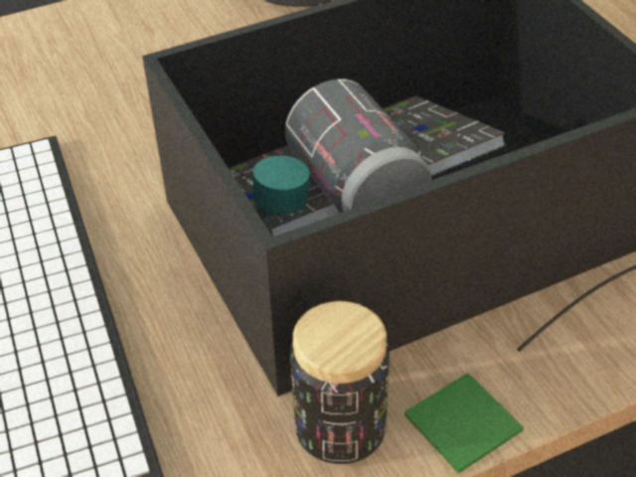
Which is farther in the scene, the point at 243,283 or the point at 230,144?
the point at 230,144

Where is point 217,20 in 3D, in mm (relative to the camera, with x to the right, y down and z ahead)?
(-119, -258, 1225)

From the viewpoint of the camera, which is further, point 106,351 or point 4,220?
point 4,220

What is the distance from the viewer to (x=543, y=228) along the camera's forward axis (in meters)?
0.853

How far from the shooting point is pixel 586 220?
875 mm

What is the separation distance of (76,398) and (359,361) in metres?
0.249

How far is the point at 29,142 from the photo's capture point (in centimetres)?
105.1

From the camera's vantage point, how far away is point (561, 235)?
872mm

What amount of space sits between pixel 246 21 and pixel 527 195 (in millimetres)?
527

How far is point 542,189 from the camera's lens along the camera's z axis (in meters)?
0.817

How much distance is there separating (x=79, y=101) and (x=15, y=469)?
1.539 feet

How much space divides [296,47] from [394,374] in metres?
0.310

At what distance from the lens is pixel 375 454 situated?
31.41 inches

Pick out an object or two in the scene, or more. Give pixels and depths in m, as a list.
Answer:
- cylinder (280, 185): 0.809 m

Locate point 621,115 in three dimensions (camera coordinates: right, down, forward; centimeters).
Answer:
(23.8, -9.6, 81.4)

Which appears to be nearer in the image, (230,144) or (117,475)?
(117,475)

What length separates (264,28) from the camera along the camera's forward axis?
2.993 feet

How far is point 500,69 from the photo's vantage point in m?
1.081
